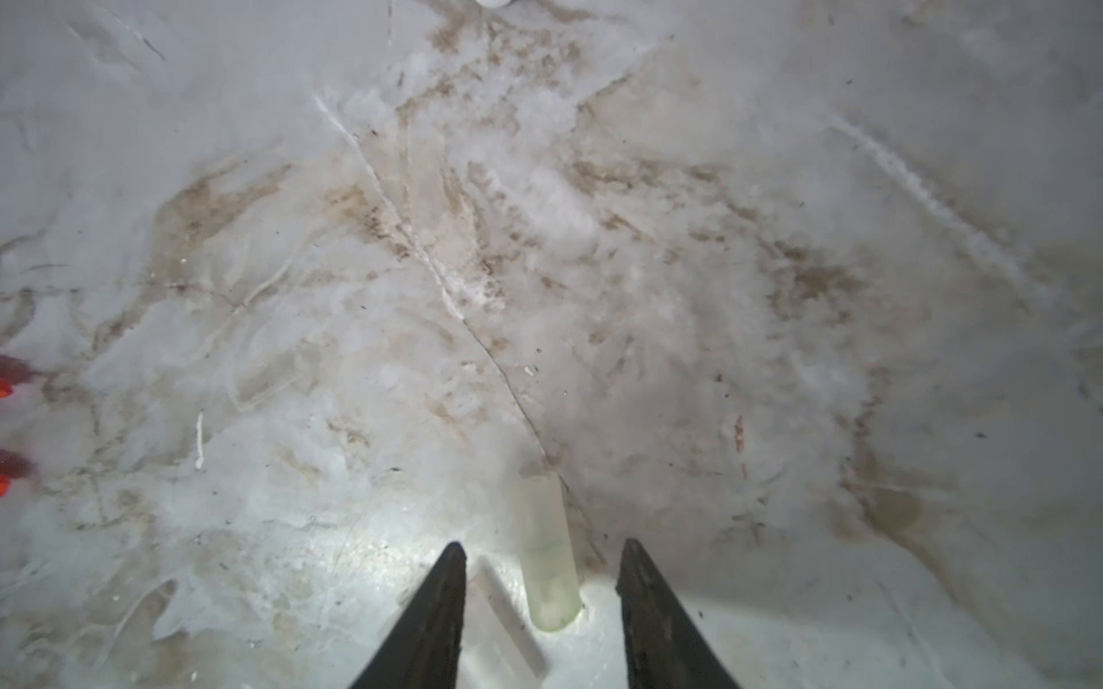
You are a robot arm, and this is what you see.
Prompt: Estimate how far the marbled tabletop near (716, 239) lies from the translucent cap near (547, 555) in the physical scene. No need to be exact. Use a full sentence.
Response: In the real scene, the translucent cap near (547, 555) and the marbled tabletop near (716, 239) are separated by 4 inches, point to point.

